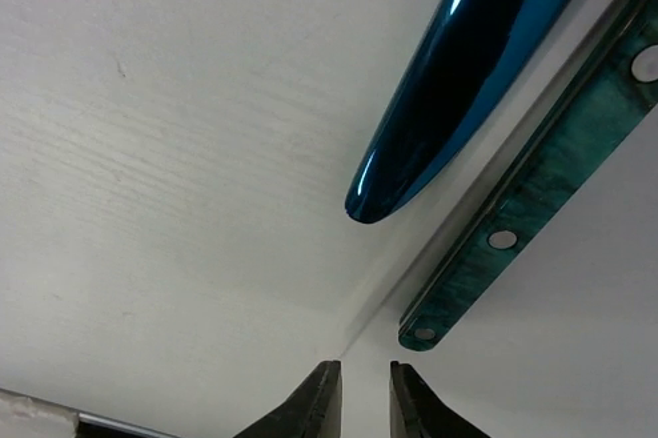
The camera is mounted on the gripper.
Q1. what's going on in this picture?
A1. a gripper's two dark fingertips are pointed toward a shiny blue handle and a green marbled handle on a pale surface.

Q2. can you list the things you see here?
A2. a shiny blue handle, a green marbled handle with round pins, and two dark gripper fingertips on a pale surface.

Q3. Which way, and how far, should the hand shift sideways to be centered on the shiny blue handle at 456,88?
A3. right: 16 mm

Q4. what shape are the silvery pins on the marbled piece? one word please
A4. round

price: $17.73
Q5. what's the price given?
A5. the price is $17.73.

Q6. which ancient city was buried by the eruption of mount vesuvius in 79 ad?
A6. pompeii was buried by that eruption.

